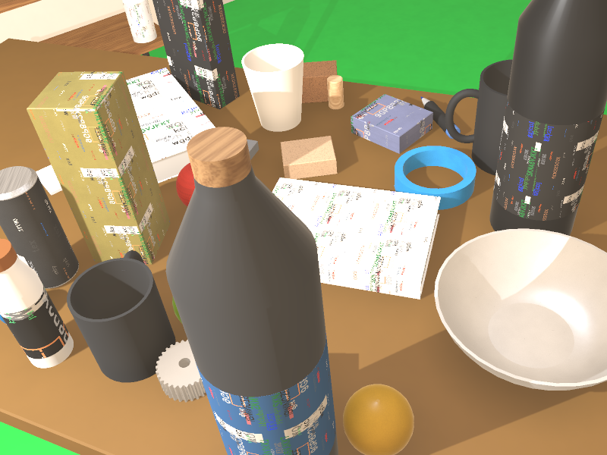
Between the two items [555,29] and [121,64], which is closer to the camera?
[555,29]

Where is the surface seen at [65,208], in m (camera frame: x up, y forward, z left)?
(0.025, 0.790, 0.302)

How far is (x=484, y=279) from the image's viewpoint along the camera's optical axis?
0.612 m

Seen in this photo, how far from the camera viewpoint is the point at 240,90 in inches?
38.32

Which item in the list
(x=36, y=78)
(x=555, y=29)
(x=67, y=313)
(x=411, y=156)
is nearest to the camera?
(x=555, y=29)

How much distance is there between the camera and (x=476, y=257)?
609mm

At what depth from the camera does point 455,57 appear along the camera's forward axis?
8.849ft

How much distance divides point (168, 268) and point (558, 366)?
37.4 cm

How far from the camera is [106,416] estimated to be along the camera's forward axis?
0.557 m

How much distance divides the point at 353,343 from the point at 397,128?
33.0cm

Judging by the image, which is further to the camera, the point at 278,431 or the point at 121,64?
the point at 121,64

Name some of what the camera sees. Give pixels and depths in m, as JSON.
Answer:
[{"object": "book", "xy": [366, 233], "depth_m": 0.665}, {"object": "mug", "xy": [126, 334], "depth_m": 0.540}, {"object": "marker", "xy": [437, 114], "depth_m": 0.845}, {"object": "bottle", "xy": [252, 306], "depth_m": 0.327}]

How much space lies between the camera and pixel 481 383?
1.799 feet

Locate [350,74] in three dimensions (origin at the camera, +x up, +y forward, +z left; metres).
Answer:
(0.656, 2.667, -0.200)

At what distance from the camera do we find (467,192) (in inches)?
28.47

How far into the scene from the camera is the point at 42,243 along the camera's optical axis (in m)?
0.641

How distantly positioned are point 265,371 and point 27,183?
369mm

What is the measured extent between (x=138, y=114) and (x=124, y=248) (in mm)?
268
